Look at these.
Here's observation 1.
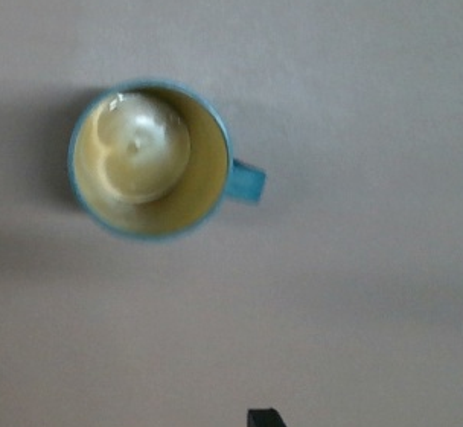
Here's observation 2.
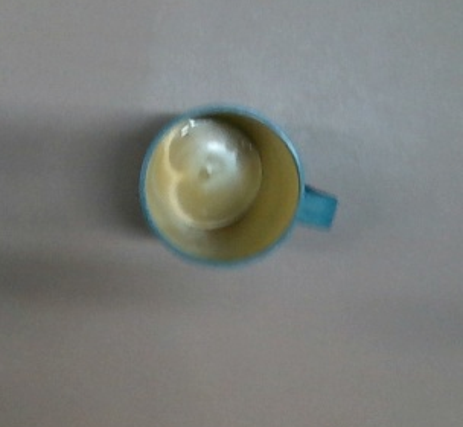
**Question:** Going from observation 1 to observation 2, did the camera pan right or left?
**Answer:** Left.

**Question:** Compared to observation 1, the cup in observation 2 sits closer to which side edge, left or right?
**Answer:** Right.

